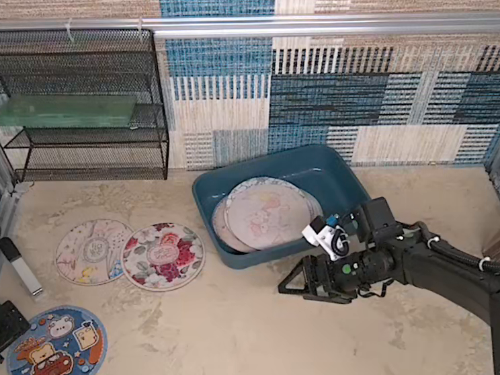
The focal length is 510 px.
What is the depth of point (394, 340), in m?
0.955
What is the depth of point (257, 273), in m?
1.055
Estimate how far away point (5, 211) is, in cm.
122.3
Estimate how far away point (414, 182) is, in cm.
121.4
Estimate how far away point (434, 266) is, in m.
0.657
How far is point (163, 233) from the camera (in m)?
1.118
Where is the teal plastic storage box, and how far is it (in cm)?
(341, 191), 117.2 cm
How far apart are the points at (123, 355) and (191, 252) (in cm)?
25.6
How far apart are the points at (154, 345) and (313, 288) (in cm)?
33.1
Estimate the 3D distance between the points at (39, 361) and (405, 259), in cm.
66.8
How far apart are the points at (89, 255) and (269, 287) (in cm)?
38.6
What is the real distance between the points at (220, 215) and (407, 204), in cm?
45.9
